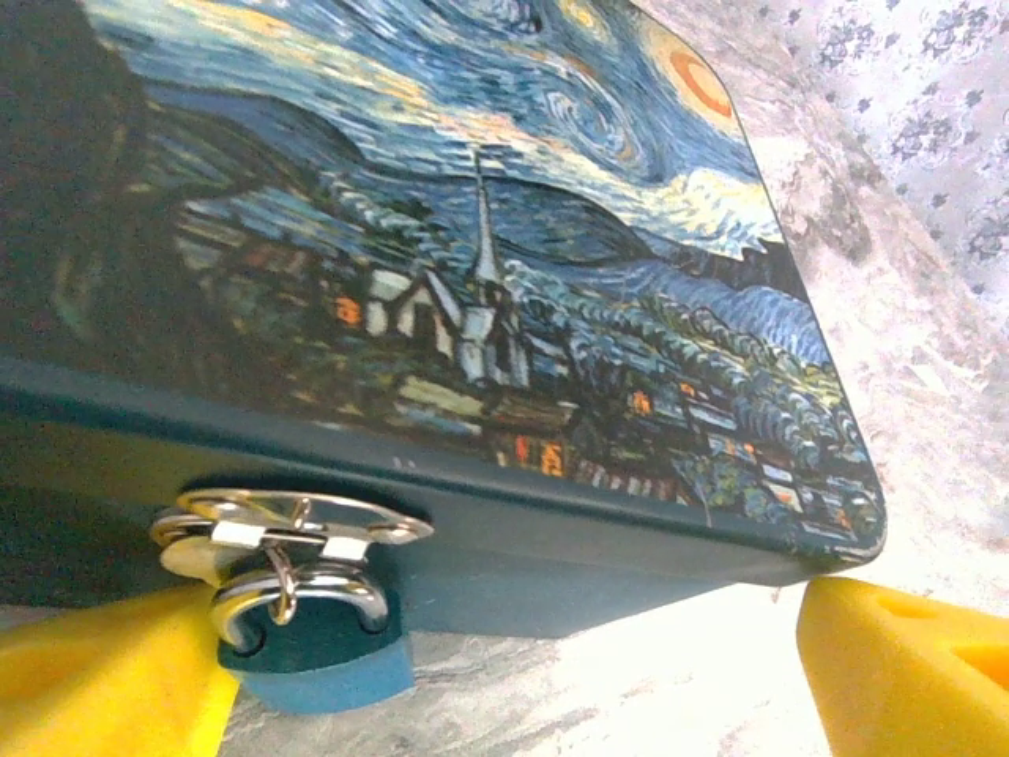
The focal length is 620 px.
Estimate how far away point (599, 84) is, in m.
0.110
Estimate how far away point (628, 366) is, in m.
0.076
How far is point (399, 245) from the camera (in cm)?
6.6
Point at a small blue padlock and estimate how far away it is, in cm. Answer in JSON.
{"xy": [335, 655], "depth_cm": 8.0}
